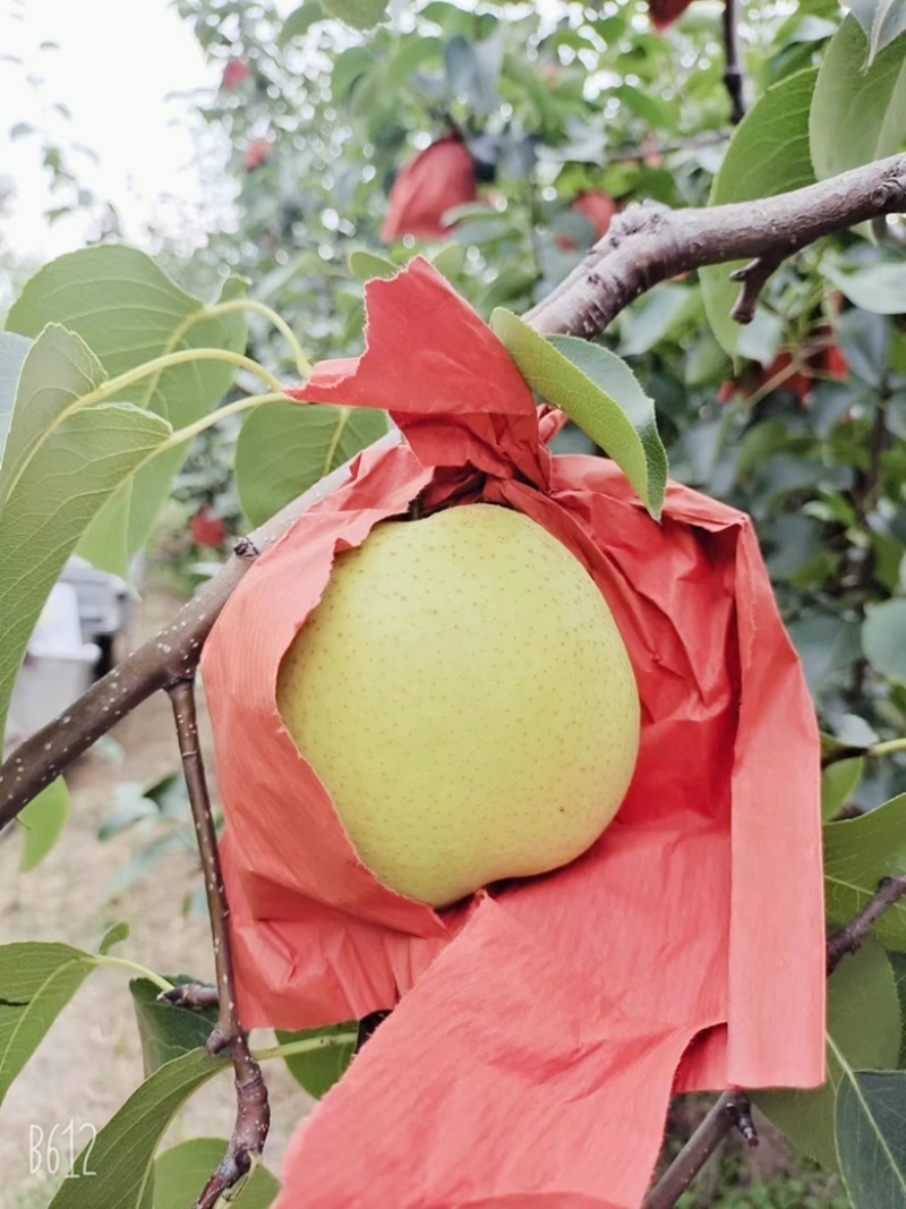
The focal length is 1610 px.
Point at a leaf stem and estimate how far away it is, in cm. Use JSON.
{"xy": [173, 363], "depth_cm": 39.2}
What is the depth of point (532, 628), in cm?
35.7
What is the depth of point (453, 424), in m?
0.370
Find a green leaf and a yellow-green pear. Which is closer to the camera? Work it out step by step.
Green leaf: pixel (125, 343), depth: about 46.1 cm
Yellow-green pear: pixel (462, 700), depth: about 35.1 cm
Depths: 35.1 < 46.1
Closer: yellow-green pear
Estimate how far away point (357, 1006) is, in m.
0.373
